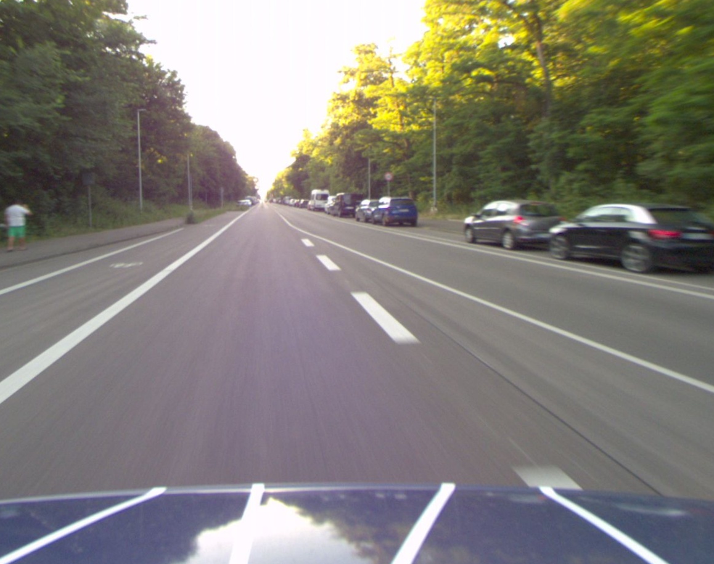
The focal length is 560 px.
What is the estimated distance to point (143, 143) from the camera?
152ft

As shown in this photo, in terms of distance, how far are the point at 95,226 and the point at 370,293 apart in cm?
2284

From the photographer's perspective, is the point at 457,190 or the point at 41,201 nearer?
the point at 41,201

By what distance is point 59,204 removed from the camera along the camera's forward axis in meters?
26.3

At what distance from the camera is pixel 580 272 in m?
13.6

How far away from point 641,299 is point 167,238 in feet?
63.2

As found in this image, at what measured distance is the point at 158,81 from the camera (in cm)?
4693

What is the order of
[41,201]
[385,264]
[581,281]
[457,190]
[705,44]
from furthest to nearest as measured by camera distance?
[457,190] → [41,201] → [705,44] → [385,264] → [581,281]

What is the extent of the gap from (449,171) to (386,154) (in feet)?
56.3

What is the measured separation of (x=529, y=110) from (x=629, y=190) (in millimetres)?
12589

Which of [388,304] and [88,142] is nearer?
[388,304]

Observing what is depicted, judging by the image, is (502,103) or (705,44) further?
(502,103)

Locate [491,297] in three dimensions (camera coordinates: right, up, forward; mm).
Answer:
(2119, -188, 10028)

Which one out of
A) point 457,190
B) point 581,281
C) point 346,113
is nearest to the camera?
point 581,281

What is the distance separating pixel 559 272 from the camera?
44.6ft

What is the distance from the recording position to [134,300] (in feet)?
30.3

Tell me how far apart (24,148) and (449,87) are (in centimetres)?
2447

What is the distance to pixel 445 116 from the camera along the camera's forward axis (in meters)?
40.6

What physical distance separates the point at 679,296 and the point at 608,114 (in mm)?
17114

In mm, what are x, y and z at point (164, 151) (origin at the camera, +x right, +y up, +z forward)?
(-17339, 11565, 46897)

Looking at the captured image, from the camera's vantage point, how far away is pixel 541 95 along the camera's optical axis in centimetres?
3040

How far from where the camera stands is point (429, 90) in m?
40.5

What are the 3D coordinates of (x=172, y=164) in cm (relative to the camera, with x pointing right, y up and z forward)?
(-2037, 1276, 5792)
